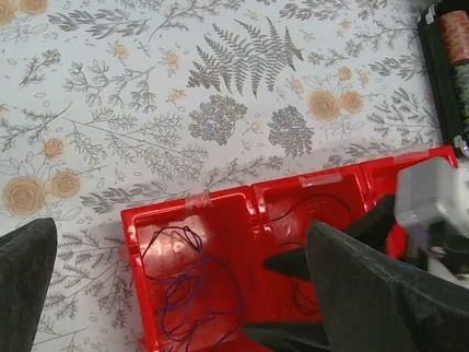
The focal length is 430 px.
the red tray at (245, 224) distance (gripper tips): 25.2 cm.
